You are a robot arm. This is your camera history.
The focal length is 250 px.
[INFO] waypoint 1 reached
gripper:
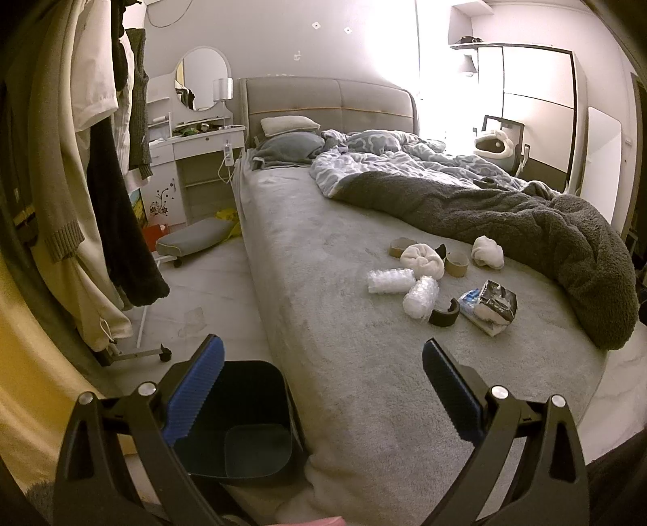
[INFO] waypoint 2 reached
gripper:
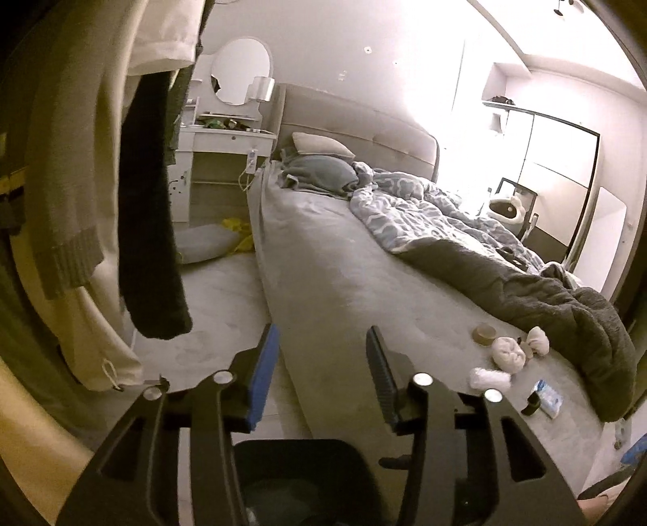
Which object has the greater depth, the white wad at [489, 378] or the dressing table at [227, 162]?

The dressing table is the more distant one.

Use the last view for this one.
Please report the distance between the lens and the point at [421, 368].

The point at [421, 368] sits about 312 mm away.

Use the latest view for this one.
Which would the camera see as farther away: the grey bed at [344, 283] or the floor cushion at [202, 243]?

I'd go with the floor cushion.

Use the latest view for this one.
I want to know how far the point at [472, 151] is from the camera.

The point at [472, 151] sits about 2068 mm away.

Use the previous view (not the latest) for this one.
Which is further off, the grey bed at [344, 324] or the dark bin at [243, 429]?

I think the dark bin.

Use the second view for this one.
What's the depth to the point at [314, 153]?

1274 mm, roughly.

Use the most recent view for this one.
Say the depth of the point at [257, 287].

1101 mm.

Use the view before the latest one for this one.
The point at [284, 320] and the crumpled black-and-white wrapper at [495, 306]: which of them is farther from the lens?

Looks like the point at [284, 320].

